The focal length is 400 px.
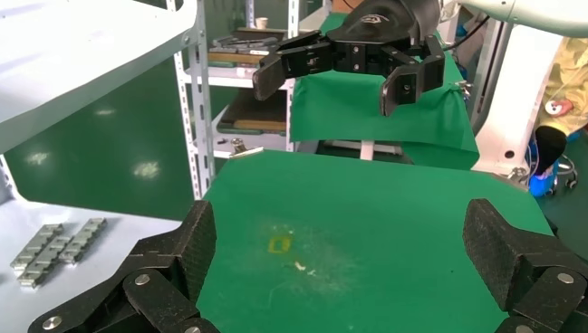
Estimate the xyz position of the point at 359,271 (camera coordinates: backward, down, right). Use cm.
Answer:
(-52.9, 14.3, 8.9)

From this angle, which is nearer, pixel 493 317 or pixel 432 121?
pixel 493 317

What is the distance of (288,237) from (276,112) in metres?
1.242

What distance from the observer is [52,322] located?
0.092m

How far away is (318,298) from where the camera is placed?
19.17 inches

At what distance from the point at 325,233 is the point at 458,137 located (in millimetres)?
808

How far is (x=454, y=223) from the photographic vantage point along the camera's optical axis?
62.6 cm

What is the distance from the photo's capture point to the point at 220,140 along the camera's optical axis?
5.624 ft

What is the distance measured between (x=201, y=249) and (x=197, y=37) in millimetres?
484

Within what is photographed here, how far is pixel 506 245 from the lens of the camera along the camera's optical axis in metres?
0.118

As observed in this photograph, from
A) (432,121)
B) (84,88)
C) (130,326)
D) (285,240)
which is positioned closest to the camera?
(130,326)

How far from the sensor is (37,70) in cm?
39.4

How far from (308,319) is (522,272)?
0.380m

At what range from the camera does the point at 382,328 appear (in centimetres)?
44.9

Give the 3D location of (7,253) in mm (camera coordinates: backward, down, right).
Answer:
(-666, 147, -477)

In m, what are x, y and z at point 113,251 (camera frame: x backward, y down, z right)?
(-0.683, 0.146, -0.310)

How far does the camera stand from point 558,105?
1646 mm

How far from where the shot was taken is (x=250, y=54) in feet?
4.999

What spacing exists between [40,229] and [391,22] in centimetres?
69.8

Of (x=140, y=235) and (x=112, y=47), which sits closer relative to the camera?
(x=112, y=47)

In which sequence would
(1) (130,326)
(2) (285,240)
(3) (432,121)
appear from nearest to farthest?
(1) (130,326)
(2) (285,240)
(3) (432,121)

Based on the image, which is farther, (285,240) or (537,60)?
(537,60)

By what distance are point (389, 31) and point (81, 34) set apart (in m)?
0.367
